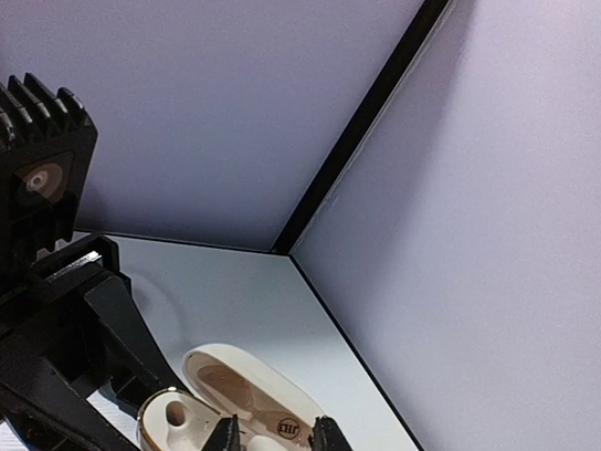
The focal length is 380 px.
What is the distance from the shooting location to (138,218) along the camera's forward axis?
0.67 meters

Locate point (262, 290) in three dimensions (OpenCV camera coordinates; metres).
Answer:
(-0.069, 0.118, 0.682)

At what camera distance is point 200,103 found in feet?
1.93

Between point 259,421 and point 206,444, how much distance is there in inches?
1.21

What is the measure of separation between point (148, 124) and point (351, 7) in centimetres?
40.5

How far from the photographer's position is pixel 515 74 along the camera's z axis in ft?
1.73

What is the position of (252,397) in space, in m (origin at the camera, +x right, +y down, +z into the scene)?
(-0.013, 0.049, 0.100)

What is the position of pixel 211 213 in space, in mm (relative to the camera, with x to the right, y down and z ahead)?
(-180, -24, 752)

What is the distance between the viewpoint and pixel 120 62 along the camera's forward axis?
18.74 inches

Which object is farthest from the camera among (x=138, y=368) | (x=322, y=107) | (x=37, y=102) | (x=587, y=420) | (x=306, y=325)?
(x=322, y=107)

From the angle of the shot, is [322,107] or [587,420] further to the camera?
[322,107]

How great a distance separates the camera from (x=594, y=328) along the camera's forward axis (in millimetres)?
395

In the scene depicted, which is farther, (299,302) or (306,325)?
(299,302)

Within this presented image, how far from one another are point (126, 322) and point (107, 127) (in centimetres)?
50.4

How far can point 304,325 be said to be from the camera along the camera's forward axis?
660mm

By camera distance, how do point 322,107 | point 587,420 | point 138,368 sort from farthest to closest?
point 322,107 → point 587,420 → point 138,368

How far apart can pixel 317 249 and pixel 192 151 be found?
1.155 ft

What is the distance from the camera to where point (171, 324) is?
496 mm

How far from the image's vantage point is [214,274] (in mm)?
646

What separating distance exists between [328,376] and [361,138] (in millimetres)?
476

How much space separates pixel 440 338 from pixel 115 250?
1.830 ft

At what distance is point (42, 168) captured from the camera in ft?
0.26

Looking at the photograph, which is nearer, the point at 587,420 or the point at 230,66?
the point at 587,420
